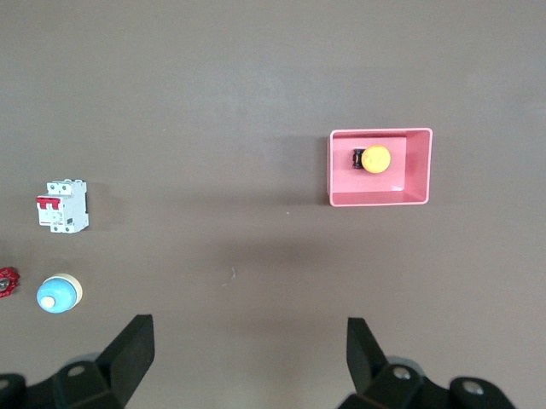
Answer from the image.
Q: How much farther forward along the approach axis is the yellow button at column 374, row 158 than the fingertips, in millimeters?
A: About 303 mm along the axis.
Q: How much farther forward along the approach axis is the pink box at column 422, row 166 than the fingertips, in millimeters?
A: About 328 mm along the axis.
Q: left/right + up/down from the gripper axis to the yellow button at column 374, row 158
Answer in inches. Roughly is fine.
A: Move the gripper 6 in right and 4 in up.
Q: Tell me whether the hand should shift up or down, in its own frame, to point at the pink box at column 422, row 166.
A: To aim directly at the pink box at column 422, row 166, the end effector must shift, in its own frame, up.
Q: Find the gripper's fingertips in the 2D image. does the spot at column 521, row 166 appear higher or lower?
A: The spot at column 521, row 166 is higher in the 2D image.
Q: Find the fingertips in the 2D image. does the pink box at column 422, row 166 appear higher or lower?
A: The pink box at column 422, row 166 is higher in the 2D image.
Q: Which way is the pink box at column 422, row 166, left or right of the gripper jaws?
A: The answer is right.
